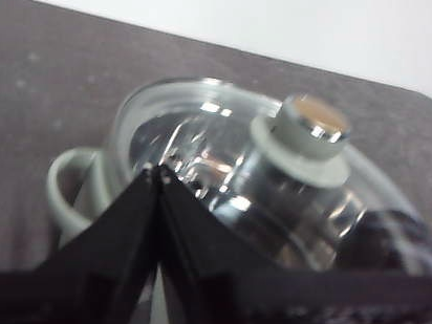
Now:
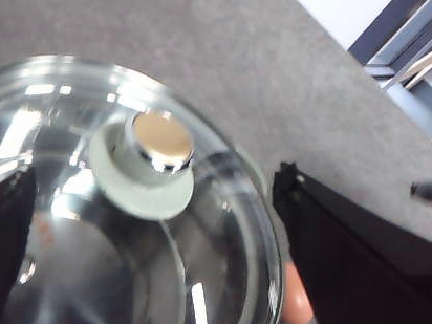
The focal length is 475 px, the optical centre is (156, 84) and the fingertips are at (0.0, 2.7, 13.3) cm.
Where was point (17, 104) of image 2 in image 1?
[185, 114]
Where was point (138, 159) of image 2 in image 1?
[298, 128]
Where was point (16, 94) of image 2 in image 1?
[184, 106]
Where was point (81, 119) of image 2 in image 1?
[236, 143]
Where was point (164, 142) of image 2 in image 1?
[322, 118]
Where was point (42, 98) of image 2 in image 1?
[206, 115]
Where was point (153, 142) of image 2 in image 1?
[312, 115]
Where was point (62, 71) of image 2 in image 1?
[223, 96]
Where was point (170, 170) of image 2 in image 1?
[328, 138]
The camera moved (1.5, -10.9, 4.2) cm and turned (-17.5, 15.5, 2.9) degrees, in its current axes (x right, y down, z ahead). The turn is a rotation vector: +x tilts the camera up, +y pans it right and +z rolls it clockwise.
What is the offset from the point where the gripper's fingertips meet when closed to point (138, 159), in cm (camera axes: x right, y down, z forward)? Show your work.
Same point in image 1: (298, 128)
Lens distortion: small
Corrected for the turn = (298, 128) rotated by (17.5, -15.5, -2.9) degrees = (164, -22)
Disparity in y = -22 − 159 = -181 px
Pixels from centre = -22 − 84 = -106 px
Depth = (focal length × move down − pixels from centre × move ahead) ÷ disparity = (475 × (-10.9) − (-106) × 4.2) ÷ (-181) = (-5177.5 − (-445.2)) ÷ (-181) = -4732.3 ÷ (-181) = 26.1 cm
Right of the camera = (x − centre x) × depth ÷ focal length = (138 − 156) × 26.1 ÷ 475 = -1.0 cm
Down from the camera = (y − centre y) × depth ÷ focal length = (159 − 84) × 26.1 ÷ 475 = 4.1 cm
Offset = (right, down, depth) − fingertips = (-1.0, 4.1, 26.1) − (0.0, 2.7, 13.3) = (-1.0, 1.4, 12.8) cm
Between the fingers? no
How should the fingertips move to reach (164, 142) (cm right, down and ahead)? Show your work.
Same point in image 1: (322, 118)
Lens distortion: small
Corrected for the turn = (322, 118) rotated by (17.5, -15.5, -2.9) degrees = (187, -33)
Disparity in y = -33 − 142 = -175 px
Pixels from centre = -33 − 84 = -117 px
Depth = (focal length × move down − pixels from centre × move ahead) ÷ disparity = (475 × (-10.9) − (-117) × 4.2) ÷ (-175) = (-5177.5 − (-491.4)) ÷ (-175) = -4686.1 ÷ (-175) = 26.8 cm
Right of the camera = (x − centre x) × depth ÷ focal length = (164 − 156) × 26.8 ÷ 475 = 0.5 cm
Down from the camera = (y − centre y) × depth ÷ focal length = (142 − 84) × 26.8 ÷ 475 = 3.3 cm
Offset = (right, down, depth) − fingertips = (0.5, 3.3, 26.8) − (0.0, 2.7, 13.3) = (0.5, 0.6, 13.5) cm
Between the fingers? no
